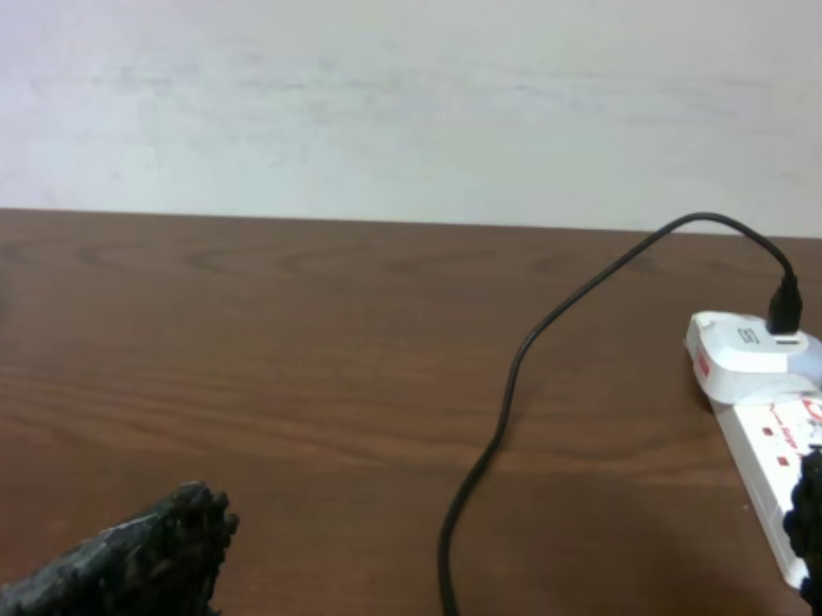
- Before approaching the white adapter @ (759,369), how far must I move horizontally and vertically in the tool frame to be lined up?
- It's 6 inches right and 4 inches down.
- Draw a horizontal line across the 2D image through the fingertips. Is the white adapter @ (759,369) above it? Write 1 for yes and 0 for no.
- 1.
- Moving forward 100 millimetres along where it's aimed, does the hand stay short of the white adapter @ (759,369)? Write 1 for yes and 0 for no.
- 1
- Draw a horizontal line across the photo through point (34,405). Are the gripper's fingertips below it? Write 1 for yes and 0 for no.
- 1.
